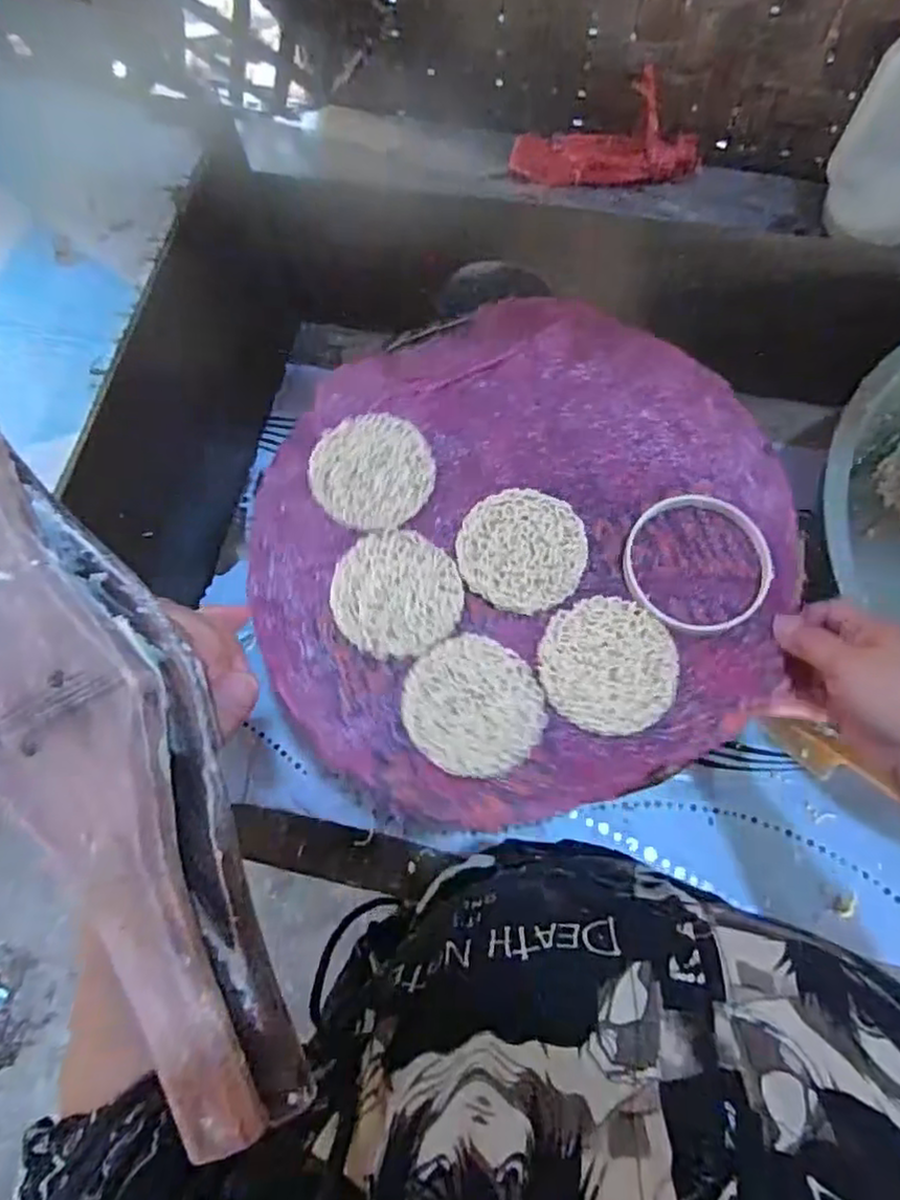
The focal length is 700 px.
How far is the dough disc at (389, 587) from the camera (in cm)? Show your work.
Edges: (329, 595), (464, 595)
Real size ≈ 8.4 cm
Size in pixels = 464 - 329 = 135 px
Depth = focal length × real size / size in pixels = 700 × 8.4 / 135 = 43.6 cm
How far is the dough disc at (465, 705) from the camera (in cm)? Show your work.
Edges: (400, 705), (545, 705)
Real size ≈ 8.5 cm
Size in pixels = 545 - 400 = 145 px
Depth = focal length × real size / size in pixels = 700 × 8.5 / 145 = 41.0 cm
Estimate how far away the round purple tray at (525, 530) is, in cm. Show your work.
Edges: (246, 562), (804, 562)
Real size ≈ 35.3 cm
Size in pixels = 804 - 246 = 558 px
Depth = focal length × real size / size in pixels = 700 × 35.3 / 558 = 44.3 cm
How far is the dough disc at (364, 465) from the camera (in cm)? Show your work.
Edges: (307, 472), (436, 472)
Real size ≈ 8.6 cm
Size in pixels = 436 - 307 = 129 px
Depth = focal length × real size / size in pixels = 700 × 8.6 / 129 = 46.7 cm
